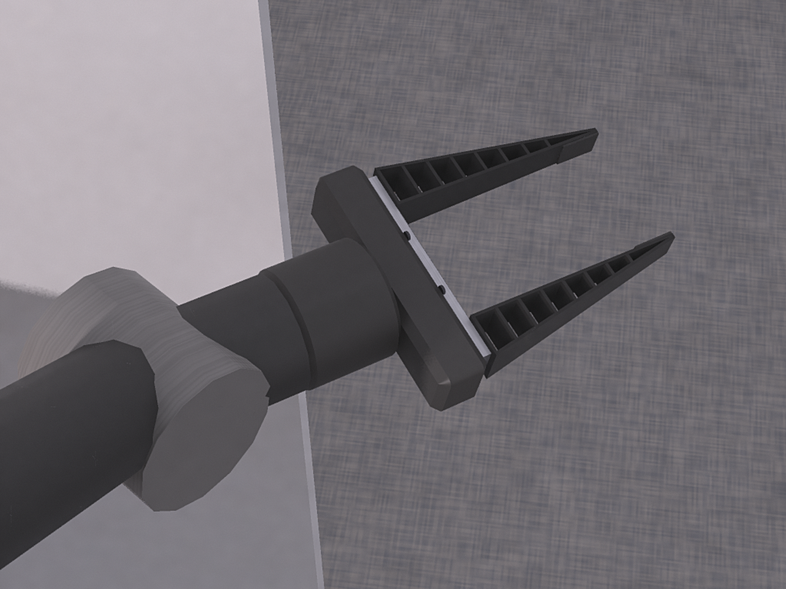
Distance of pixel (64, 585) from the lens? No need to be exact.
134 centimeters
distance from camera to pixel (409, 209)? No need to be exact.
79 centimeters
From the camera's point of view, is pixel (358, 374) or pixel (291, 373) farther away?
pixel (358, 374)
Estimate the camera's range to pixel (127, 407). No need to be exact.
65 centimeters
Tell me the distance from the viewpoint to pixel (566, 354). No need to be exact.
189 centimeters
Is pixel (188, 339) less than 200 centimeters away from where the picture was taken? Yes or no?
yes
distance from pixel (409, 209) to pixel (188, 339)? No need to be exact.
15 centimeters
